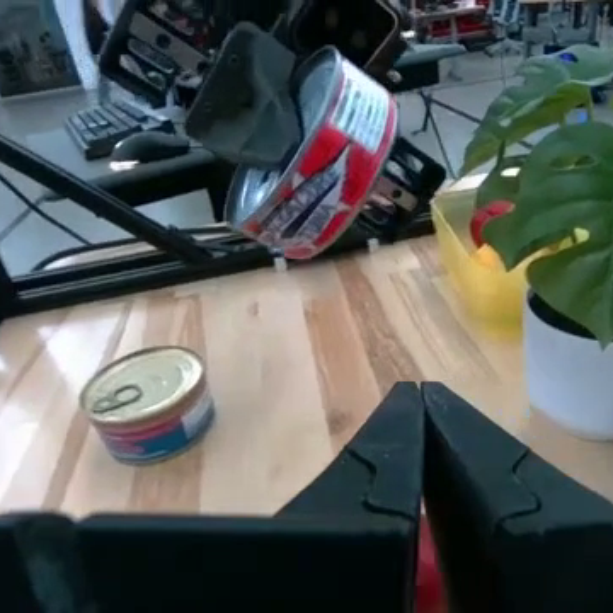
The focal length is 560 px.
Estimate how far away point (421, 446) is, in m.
0.078
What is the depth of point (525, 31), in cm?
530.5
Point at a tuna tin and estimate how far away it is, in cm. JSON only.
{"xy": [145, 399], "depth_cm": 37.6}
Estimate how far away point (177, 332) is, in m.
0.526
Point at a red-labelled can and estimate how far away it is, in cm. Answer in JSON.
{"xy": [295, 205], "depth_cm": 21.3}
